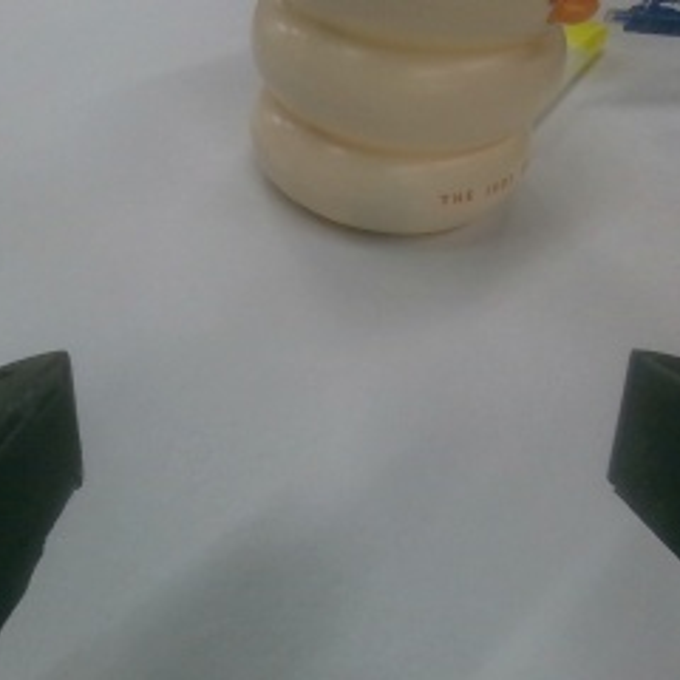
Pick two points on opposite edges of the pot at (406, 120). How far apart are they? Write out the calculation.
True size ≈ 9.1 cm
Opposite edges: (256, 117), (536, 117)
Apparent size = 536 − 256 = 280 px
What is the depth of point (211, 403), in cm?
16.8
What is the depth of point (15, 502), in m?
0.075
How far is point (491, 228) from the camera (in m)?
0.225
